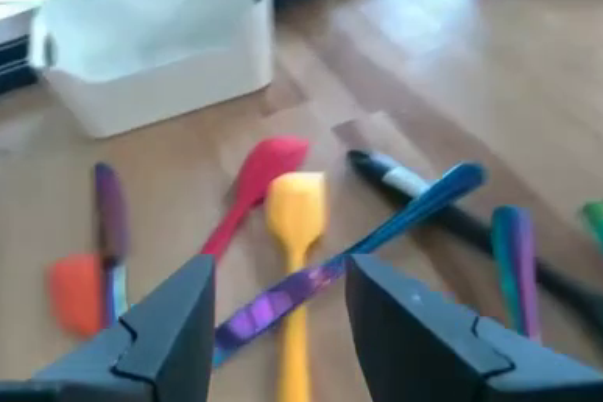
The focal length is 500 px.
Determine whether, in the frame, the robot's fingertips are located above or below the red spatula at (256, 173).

below

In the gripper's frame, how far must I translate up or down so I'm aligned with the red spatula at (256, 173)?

down by 0.067 metres

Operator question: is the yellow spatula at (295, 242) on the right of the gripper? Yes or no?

yes

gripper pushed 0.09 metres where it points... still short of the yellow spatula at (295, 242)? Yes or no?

yes

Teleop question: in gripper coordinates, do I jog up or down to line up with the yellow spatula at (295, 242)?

down

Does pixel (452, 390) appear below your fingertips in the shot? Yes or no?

yes

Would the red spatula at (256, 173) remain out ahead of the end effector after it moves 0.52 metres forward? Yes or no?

no

